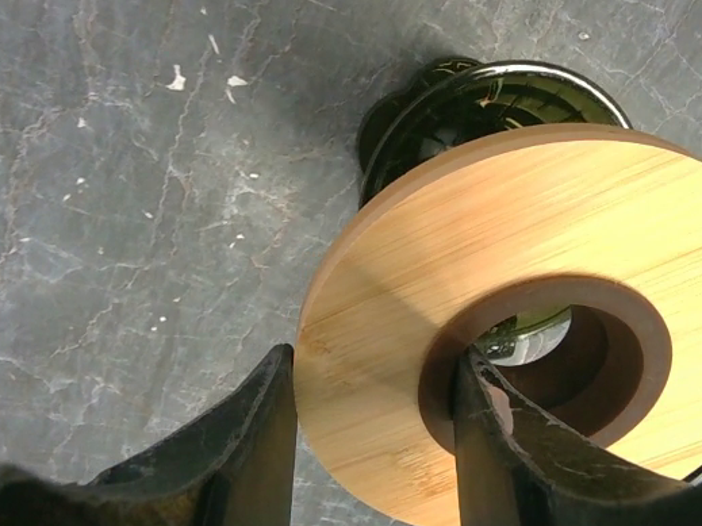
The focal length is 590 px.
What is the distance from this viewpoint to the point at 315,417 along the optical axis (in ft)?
0.456

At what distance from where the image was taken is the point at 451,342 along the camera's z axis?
5.10 inches

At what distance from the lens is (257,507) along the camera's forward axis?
8.3 centimetres

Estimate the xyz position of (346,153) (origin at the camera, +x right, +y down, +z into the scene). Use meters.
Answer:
(-0.001, -0.051, 0.278)

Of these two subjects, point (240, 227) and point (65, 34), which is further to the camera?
point (240, 227)

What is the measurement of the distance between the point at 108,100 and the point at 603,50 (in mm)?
224

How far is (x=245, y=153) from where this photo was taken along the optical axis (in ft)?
0.900

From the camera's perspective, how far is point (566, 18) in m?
0.261

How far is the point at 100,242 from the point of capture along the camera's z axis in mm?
286

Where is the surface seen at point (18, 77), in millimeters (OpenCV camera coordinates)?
(-139, -78, 255)

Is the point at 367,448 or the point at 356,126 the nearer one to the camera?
the point at 367,448

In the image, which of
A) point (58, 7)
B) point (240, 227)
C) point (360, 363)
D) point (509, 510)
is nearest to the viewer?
point (509, 510)

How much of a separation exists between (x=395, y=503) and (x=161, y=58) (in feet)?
0.671

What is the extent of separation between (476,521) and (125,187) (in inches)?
9.22

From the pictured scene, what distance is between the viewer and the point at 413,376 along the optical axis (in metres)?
0.134

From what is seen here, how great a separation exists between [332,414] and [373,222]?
50mm

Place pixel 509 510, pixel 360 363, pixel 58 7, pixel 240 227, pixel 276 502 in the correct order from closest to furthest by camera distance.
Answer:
pixel 509 510
pixel 276 502
pixel 360 363
pixel 58 7
pixel 240 227

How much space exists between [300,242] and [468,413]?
200 millimetres

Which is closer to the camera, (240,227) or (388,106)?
(388,106)

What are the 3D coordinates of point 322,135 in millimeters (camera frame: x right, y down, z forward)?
(-13, -59, 274)

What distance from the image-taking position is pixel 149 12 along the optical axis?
249mm

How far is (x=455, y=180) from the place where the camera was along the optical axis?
0.110 meters

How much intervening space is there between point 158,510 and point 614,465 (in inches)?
2.13
